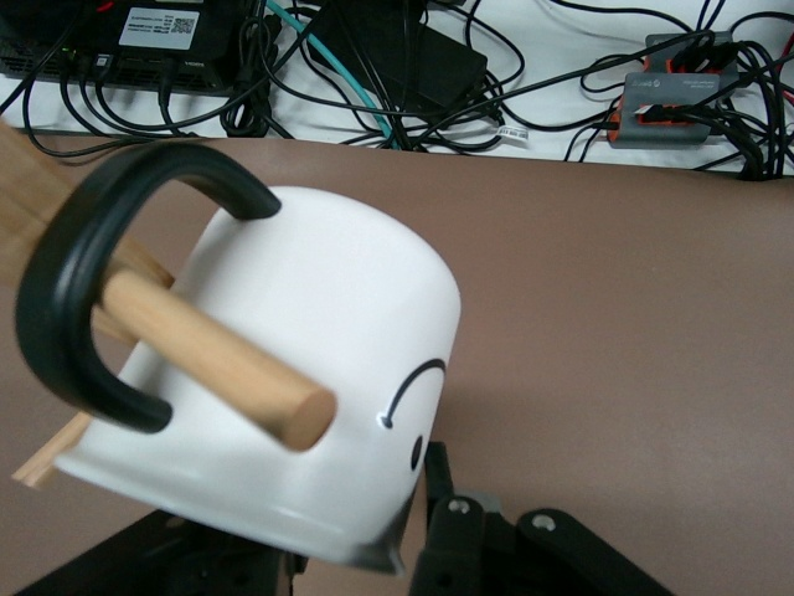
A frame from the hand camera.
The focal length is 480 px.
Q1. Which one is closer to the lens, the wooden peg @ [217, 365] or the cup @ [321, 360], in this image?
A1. The wooden peg

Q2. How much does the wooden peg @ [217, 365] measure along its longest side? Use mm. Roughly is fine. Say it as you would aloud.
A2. Forty-four millimetres

